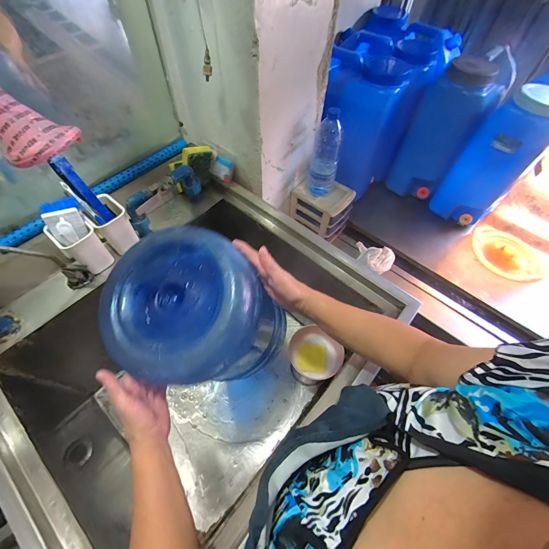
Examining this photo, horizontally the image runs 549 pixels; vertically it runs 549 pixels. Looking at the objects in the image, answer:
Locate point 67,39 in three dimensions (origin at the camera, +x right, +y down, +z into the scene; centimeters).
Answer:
(-130.9, -148.7, 176.2)

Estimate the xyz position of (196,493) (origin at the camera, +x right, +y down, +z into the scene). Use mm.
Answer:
(-206, 581, 739)

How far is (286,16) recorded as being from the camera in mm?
489

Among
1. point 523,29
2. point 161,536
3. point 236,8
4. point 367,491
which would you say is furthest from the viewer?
point 523,29

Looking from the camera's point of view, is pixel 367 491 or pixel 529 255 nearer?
pixel 367 491

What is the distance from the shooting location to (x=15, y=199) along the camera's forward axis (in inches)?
22.63

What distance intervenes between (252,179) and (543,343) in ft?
2.20

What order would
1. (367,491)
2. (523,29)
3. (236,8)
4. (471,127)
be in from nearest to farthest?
(367,491) < (236,8) < (471,127) < (523,29)

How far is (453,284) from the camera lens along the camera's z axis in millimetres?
928

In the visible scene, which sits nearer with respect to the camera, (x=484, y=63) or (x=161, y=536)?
(x=161, y=536)

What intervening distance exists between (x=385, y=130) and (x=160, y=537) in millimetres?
1070

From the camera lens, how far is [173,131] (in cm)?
73.5

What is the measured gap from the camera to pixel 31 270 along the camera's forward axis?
62.9 cm

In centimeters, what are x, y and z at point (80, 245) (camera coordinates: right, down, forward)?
(-39.8, -6.0, 57.2)

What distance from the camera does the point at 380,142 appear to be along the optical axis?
0.95 meters

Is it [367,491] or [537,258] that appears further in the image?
[537,258]

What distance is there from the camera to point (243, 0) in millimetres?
439

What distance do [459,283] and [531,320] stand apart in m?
0.49

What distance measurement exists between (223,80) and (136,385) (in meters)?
0.61

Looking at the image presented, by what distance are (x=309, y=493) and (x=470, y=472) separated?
13.5 centimetres

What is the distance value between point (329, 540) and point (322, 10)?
2.601 ft

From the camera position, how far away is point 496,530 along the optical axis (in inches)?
6.24

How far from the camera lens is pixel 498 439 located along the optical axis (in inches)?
7.81
